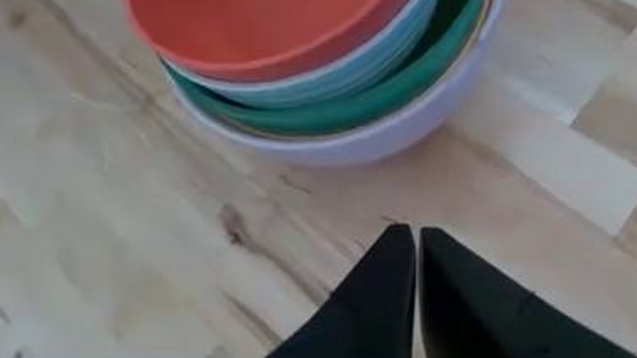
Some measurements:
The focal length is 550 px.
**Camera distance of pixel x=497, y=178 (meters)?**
0.302m

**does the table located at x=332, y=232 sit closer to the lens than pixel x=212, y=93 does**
No

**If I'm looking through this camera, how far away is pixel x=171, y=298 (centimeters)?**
34.4cm

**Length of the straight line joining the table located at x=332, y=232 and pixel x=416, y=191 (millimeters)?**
55mm

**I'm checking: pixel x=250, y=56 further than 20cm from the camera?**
Yes

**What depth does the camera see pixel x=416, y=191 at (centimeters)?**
31.5cm

